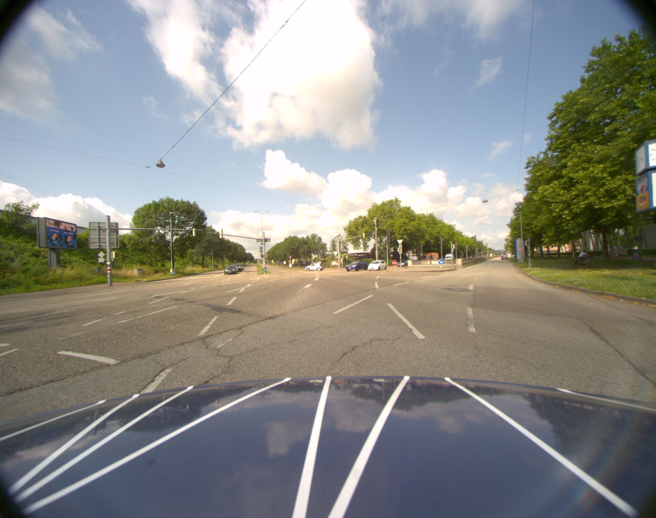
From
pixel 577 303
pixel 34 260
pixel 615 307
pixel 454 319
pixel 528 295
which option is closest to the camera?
pixel 454 319

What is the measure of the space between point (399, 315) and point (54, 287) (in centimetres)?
2727

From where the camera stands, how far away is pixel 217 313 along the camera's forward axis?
275 inches

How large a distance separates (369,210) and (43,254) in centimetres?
5254

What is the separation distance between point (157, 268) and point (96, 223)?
78.9ft

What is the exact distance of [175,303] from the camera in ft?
29.7

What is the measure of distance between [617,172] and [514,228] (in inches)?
2858

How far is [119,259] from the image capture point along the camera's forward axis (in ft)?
117

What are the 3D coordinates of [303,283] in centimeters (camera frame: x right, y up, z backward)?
(-161, -139, -1456)

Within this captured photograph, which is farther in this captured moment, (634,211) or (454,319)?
(634,211)

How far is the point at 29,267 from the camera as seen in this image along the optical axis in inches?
771

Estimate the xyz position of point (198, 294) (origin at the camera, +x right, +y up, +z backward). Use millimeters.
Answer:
(-6675, -1649, -11720)

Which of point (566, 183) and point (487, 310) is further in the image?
point (566, 183)

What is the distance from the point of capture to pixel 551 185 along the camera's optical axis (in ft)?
87.5

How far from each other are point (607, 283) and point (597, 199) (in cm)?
719

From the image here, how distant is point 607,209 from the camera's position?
15.4 meters

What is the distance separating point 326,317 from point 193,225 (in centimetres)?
4262

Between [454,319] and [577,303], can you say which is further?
[577,303]

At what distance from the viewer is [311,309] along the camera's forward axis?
7.13 m

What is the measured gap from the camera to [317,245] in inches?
2474

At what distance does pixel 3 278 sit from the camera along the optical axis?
1700 cm

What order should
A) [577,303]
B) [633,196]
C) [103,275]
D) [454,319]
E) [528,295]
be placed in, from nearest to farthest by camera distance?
[454,319]
[577,303]
[528,295]
[633,196]
[103,275]

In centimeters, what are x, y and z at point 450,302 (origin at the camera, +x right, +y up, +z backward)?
(434, -146, -827)
